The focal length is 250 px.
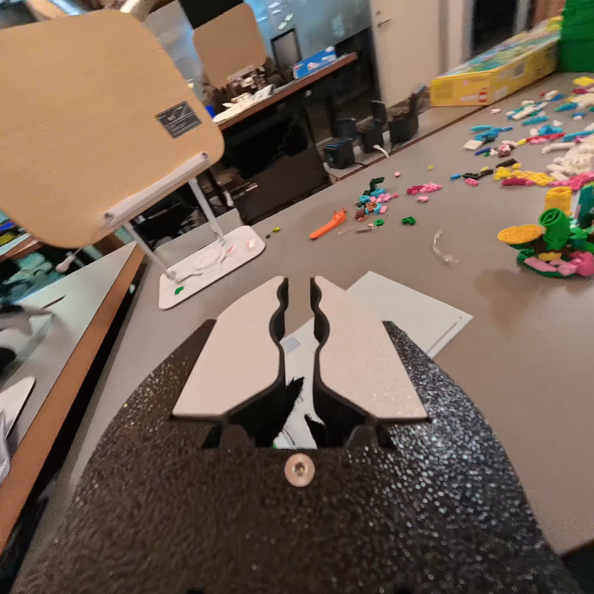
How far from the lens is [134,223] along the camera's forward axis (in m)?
2.120

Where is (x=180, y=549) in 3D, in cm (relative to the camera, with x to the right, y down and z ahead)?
(-1.9, 4.0, 4.0)

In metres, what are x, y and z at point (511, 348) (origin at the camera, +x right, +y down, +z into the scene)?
(0.171, 0.041, 0.199)

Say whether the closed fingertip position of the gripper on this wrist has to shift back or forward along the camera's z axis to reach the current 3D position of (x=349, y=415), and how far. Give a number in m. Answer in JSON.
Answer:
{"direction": "back", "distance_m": 0.077}

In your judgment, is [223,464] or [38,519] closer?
[223,464]

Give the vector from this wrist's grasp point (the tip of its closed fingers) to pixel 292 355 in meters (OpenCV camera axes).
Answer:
(-0.005, 0.073, 0.126)

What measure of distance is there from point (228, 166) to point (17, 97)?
67.02 inches

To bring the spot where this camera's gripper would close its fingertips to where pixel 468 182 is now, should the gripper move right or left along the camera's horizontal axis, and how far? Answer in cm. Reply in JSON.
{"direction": "right", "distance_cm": 25.8}

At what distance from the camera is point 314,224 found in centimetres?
46.9

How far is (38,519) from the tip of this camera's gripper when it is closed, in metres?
0.372

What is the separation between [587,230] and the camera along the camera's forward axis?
21.9 cm

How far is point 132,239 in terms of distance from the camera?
2959 mm

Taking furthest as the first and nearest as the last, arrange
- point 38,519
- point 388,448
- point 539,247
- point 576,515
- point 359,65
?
point 359,65
point 38,519
point 539,247
point 576,515
point 388,448

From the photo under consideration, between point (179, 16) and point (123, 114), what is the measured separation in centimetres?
372.5

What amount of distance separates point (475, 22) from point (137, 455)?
549.1 centimetres

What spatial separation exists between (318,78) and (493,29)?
3979 mm

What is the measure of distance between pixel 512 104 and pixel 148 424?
0.786 metres

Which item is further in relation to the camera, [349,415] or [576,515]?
[576,515]

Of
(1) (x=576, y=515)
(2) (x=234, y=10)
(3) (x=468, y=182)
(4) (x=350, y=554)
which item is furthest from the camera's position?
(2) (x=234, y=10)

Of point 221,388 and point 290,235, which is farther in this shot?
point 290,235

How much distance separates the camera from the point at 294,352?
272 millimetres

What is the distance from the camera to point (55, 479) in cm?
29.0

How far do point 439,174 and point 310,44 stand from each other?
3931 millimetres

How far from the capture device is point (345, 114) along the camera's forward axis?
12.054ft

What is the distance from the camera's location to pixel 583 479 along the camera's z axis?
0.139 m

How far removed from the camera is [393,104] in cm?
363.2

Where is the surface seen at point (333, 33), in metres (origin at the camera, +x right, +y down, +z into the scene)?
(0.452, -3.248, 3.072)
